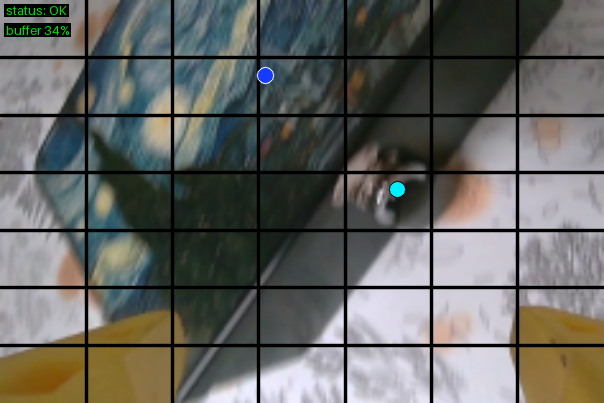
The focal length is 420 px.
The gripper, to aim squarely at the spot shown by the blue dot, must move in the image up.
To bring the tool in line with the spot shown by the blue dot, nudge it left.
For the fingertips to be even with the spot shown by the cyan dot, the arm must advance 7.4 centimetres.
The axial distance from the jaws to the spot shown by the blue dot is 9.1 centimetres.
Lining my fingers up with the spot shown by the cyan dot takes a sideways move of 2.1 centimetres to the right.
